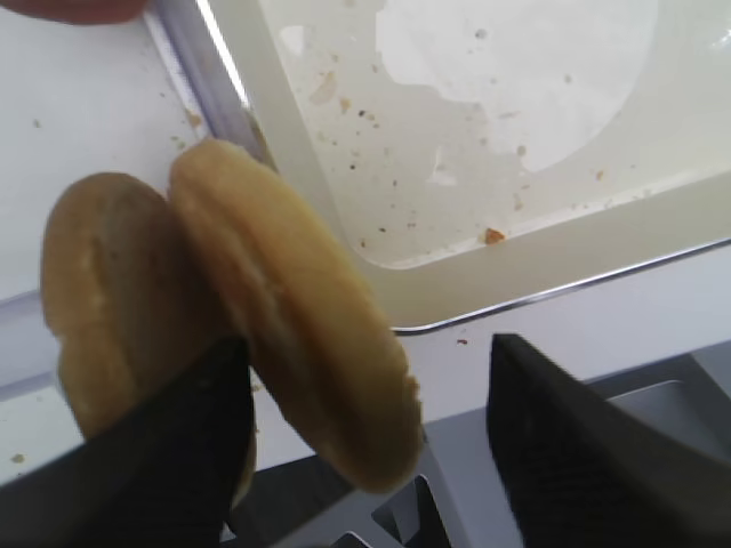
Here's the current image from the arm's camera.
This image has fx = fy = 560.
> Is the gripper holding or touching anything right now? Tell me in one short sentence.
It seems to have a piece of bread between its dark fingers.
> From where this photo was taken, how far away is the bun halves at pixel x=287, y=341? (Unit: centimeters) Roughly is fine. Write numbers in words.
ten centimetres
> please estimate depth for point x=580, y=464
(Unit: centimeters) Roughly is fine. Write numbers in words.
eight centimetres
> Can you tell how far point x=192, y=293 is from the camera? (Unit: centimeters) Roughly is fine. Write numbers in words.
twelve centimetres
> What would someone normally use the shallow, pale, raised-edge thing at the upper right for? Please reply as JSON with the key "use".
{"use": "holding or carrying food and other items"}
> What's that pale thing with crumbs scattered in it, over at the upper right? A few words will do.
A shallow cream-coloured tray
